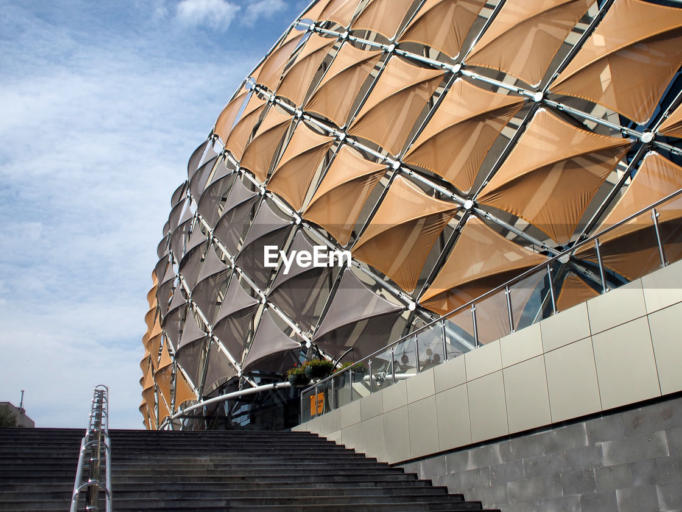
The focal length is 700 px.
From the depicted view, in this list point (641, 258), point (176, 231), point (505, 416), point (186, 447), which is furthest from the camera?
point (176, 231)

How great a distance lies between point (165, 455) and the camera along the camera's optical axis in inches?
517

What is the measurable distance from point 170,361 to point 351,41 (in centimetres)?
1767

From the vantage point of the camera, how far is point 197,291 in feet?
100

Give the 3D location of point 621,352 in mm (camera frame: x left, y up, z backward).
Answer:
(-3765, -1288, -9261)

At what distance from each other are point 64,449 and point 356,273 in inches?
442

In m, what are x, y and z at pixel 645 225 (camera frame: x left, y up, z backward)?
(-4.25, 0.42, -9.62)

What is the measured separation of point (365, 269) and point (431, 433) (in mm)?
9154

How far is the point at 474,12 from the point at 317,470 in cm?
1480

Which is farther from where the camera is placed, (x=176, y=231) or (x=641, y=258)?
(x=176, y=231)

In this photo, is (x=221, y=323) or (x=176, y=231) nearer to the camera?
(x=221, y=323)

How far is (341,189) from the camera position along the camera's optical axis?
22179 mm

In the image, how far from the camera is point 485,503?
11167 mm

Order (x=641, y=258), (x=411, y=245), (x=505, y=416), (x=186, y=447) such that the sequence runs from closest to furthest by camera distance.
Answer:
1. (x=641, y=258)
2. (x=505, y=416)
3. (x=186, y=447)
4. (x=411, y=245)

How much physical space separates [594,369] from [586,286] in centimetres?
125

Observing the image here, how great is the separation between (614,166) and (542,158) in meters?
1.72

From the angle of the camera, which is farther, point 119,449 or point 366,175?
point 366,175

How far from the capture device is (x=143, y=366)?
1653 inches

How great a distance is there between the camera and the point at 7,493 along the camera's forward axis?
9207 mm

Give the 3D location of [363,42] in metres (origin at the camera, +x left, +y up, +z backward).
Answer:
(-0.80, 7.69, -25.16)

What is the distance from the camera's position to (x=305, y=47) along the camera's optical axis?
28769 millimetres

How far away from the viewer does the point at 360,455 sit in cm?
1520

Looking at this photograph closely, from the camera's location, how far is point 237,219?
28.7 meters
